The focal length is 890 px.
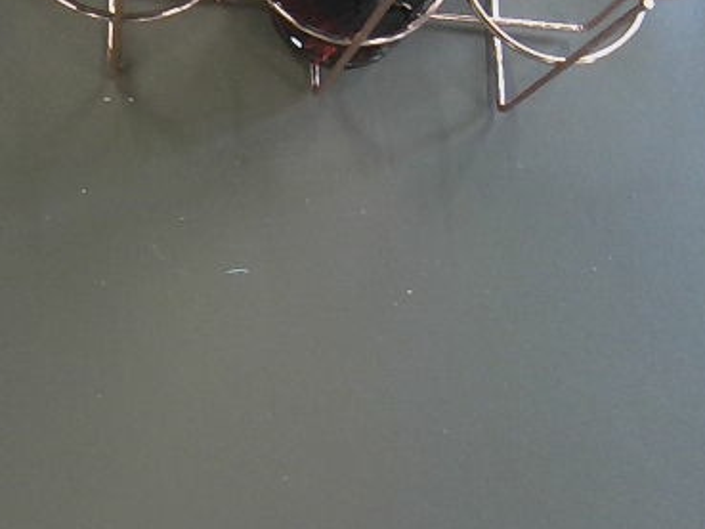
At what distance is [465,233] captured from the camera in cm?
40.7

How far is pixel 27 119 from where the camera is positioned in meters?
0.357

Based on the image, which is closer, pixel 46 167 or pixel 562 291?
pixel 46 167

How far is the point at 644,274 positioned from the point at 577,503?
0.368 feet

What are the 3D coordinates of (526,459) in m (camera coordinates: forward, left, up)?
(0.397, -0.076, -0.086)

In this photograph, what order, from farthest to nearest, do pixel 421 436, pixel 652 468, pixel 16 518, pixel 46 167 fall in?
1. pixel 652 468
2. pixel 421 436
3. pixel 46 167
4. pixel 16 518

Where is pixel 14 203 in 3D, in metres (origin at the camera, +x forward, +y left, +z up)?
(0.350, 0.136, 0.025)

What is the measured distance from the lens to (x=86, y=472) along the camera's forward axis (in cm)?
34.0

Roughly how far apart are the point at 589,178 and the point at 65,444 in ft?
0.872

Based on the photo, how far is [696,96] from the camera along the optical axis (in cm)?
45.8

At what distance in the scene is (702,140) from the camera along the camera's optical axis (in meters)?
0.455

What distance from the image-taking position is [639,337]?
424 millimetres

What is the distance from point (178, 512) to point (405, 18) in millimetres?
215

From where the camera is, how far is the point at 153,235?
36.5 cm

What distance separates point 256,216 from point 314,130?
48 millimetres

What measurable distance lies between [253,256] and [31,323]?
9.5 centimetres

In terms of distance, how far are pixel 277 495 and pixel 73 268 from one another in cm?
12.5

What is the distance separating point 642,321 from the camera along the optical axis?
0.426m

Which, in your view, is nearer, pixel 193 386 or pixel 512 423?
pixel 193 386

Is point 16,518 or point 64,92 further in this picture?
point 64,92

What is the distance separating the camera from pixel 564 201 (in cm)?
42.5

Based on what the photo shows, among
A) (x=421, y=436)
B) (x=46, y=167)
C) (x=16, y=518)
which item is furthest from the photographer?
(x=421, y=436)

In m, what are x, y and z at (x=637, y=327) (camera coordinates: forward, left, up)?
(0.425, -0.131, -0.029)
